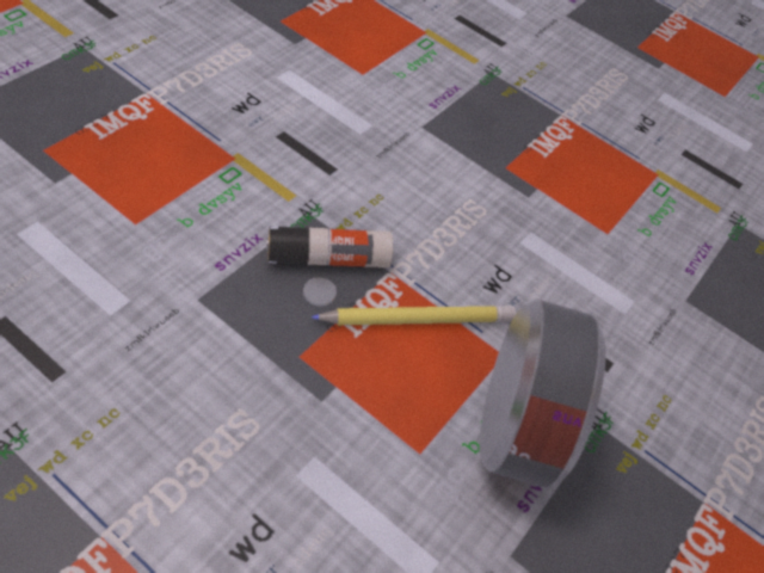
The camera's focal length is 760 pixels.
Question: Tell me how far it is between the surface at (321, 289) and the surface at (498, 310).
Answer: around 0.10 m

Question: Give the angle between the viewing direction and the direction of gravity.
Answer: around 38 degrees

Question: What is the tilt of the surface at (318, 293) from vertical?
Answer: around 90 degrees

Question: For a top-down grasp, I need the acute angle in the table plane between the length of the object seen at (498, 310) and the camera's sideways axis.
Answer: around 8 degrees

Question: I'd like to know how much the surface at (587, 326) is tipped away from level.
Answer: around 21 degrees

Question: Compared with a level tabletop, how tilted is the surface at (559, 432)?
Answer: around 52 degrees

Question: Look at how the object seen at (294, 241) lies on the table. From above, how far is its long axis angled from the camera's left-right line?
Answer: around 4 degrees

